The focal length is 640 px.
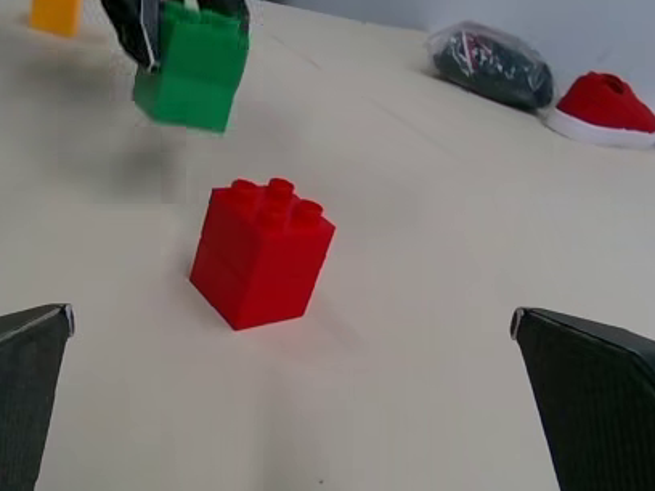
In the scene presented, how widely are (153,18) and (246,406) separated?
0.474 ft

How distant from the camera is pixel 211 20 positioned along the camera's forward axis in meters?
0.232

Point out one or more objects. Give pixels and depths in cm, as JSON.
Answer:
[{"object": "orange-yellow cube", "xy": [55, 5], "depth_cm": 41.9}]

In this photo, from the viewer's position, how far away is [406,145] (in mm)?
451

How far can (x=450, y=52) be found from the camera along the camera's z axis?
74.0cm

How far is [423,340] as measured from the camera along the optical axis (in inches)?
9.15

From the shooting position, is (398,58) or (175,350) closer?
(175,350)

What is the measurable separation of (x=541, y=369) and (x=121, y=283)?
0.148m

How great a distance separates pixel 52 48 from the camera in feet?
1.307

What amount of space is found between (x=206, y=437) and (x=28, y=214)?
0.118 m

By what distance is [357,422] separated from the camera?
18.3cm

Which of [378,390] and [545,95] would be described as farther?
[545,95]

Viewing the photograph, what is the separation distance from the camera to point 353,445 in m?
0.174

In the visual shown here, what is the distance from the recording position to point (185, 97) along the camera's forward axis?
0.241m

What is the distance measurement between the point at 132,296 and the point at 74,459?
71 millimetres

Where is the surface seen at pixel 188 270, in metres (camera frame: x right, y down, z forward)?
(-0.050, 0.009, 0.226)

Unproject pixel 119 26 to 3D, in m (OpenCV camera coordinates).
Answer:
(-0.076, -0.080, 0.229)

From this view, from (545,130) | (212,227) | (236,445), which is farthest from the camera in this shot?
(545,130)
